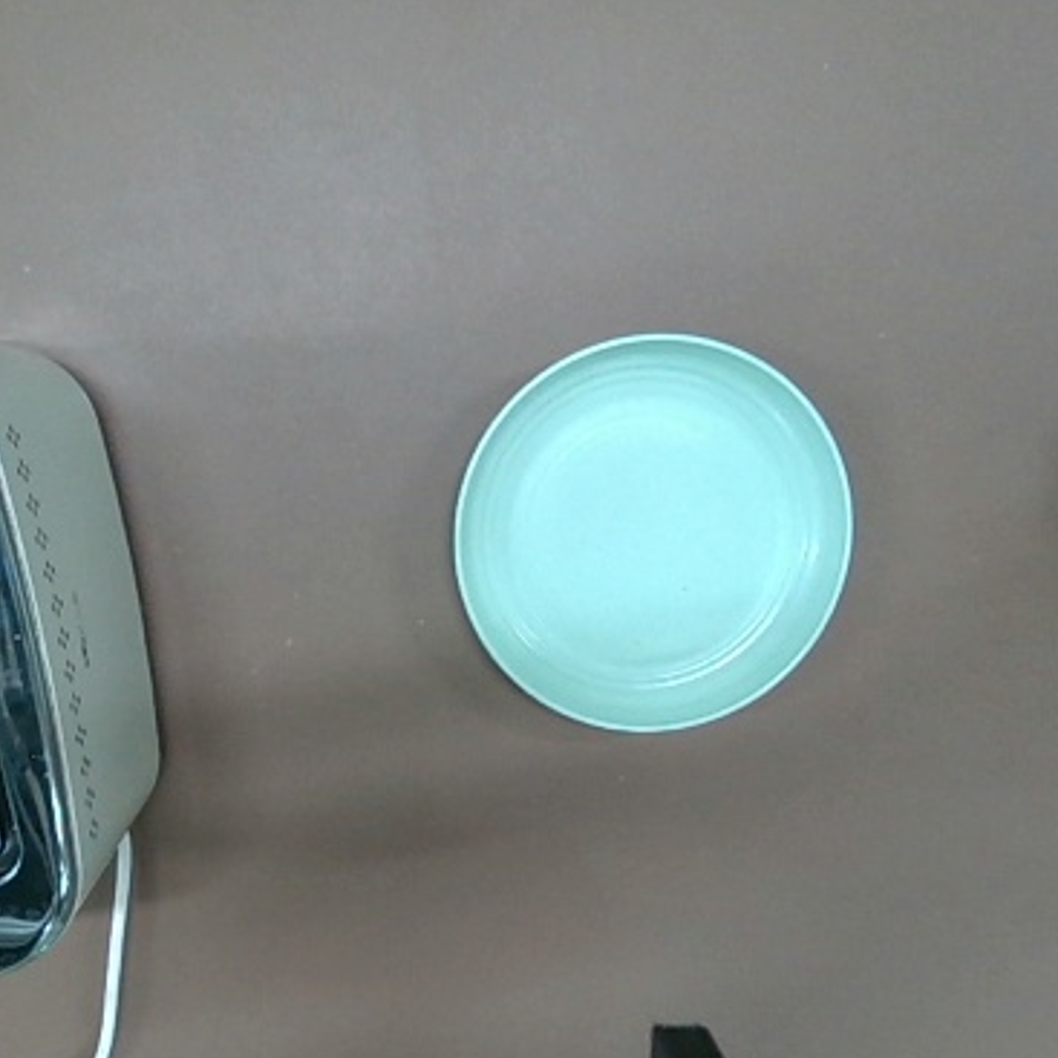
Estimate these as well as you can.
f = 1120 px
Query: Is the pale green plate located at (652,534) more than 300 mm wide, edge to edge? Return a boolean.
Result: false
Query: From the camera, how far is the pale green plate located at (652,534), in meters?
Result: around 0.57 m
